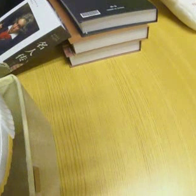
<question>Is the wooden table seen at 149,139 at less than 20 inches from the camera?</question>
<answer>yes</answer>
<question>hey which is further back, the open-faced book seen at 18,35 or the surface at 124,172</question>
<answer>the open-faced book seen at 18,35</answer>
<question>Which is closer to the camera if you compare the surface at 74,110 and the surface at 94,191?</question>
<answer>the surface at 94,191</answer>
